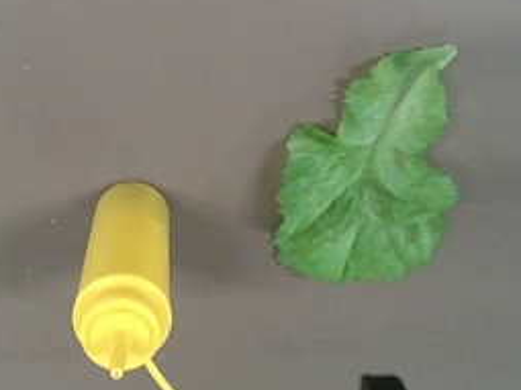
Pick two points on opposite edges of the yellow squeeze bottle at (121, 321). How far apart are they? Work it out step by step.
Real size ≈ 4.5 cm
Edge pixels: (77, 332), (170, 310)
Size in the image = √((170 - 77)² + (332 - 310)²) = 96 px
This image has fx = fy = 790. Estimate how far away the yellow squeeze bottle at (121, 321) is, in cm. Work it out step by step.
Distance = focal length · real size / size in the image = 790 · 4.5 / 96 = 37.0 cm
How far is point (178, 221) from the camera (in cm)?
51.3
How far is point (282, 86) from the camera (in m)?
0.49
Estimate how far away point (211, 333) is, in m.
0.54
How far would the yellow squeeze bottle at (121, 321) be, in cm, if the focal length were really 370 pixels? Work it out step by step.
Distance = focal length · real size / size in the image = 370 · 4.5 / 96 = 17.3 cm
